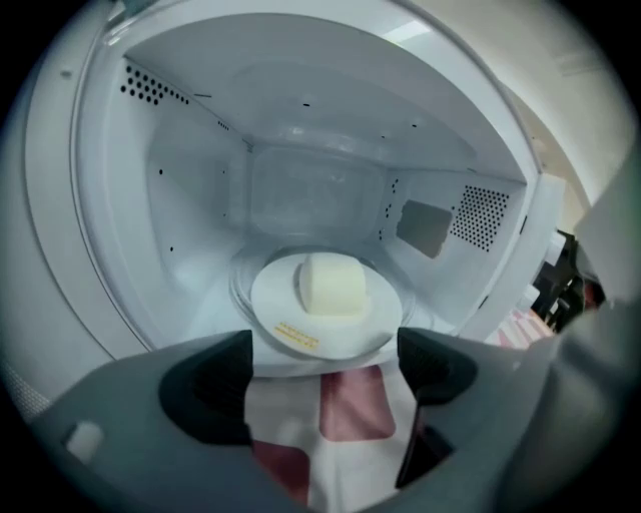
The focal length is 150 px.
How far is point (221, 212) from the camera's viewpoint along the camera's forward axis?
7.88 inches

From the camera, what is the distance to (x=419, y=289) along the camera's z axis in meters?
0.196

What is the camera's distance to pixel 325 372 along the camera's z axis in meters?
0.113

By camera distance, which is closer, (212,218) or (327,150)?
(212,218)

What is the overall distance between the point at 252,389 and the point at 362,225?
34.4 cm

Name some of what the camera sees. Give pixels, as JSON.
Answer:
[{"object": "microwave", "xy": [191, 211]}, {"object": "dish", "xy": [291, 336]}]

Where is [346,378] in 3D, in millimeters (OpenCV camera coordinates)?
(23, 121, 124)

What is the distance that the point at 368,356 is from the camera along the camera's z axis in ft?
0.389

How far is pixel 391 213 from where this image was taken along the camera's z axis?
298 millimetres

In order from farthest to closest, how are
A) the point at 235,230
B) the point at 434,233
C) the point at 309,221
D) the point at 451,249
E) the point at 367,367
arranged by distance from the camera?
the point at 309,221 → the point at 235,230 → the point at 434,233 → the point at 451,249 → the point at 367,367

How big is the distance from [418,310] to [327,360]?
126mm

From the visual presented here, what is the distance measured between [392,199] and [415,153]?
0.116m

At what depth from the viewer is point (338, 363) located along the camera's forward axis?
0.369ft

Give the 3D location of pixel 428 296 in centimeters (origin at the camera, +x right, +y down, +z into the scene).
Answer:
(14.7, 5.6, 18.1)

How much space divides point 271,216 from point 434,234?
0.952 feet

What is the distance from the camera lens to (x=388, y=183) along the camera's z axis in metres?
0.301

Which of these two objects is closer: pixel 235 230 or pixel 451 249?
pixel 451 249

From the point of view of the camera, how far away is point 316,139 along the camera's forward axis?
211 mm
